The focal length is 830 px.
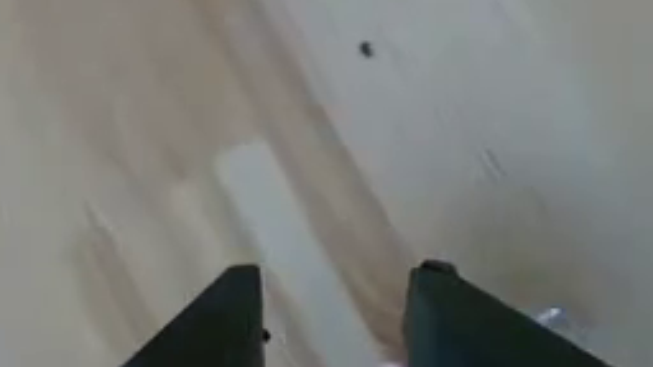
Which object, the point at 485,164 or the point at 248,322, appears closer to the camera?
the point at 248,322

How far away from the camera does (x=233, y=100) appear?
0.130m

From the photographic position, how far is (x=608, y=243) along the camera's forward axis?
0.382ft

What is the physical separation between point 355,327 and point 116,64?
5.8 centimetres

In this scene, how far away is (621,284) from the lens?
0.116m

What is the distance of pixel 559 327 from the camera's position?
11.7cm

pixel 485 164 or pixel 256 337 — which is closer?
pixel 256 337

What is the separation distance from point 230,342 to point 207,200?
2.02 inches

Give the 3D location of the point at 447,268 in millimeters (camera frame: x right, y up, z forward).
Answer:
(15, -11, 108)

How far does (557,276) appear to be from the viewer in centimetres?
11.7

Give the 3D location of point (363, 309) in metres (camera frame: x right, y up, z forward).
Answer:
(0.005, -0.018, 0.123)

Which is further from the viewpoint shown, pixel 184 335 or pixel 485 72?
pixel 485 72

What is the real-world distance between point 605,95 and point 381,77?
0.105 ft

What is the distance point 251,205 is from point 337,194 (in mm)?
14

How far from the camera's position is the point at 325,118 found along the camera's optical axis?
0.415 ft

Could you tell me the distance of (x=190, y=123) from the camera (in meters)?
0.131

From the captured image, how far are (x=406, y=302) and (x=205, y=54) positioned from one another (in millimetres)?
51

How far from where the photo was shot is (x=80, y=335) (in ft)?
0.434

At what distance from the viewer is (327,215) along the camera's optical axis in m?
0.125

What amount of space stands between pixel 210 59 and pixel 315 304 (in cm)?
4.2

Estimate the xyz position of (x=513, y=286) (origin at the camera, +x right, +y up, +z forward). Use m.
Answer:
(0.026, -0.014, 0.119)
